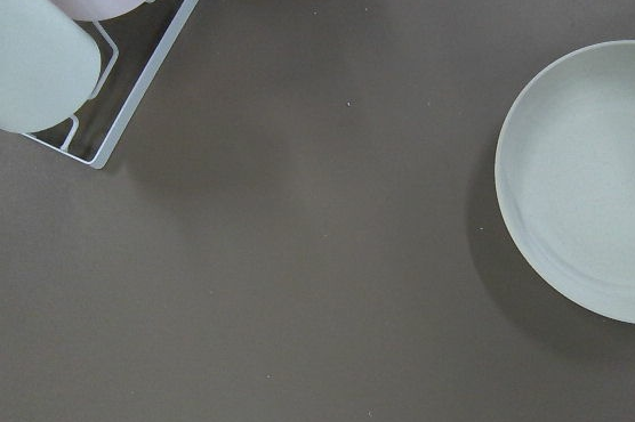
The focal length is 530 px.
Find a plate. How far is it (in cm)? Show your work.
Position in the image: (612, 157)
Edge pixels: (612, 41), (612, 317)
Size in the image = 317 − 41 = 276 px
Real size ≈ 19.6 cm
Distance from the camera = focal length × real size / size in the image = 530 × 19.6 / 276 = 37.6 cm
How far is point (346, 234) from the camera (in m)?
0.383
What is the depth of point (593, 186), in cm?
38.6
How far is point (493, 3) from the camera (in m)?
0.412
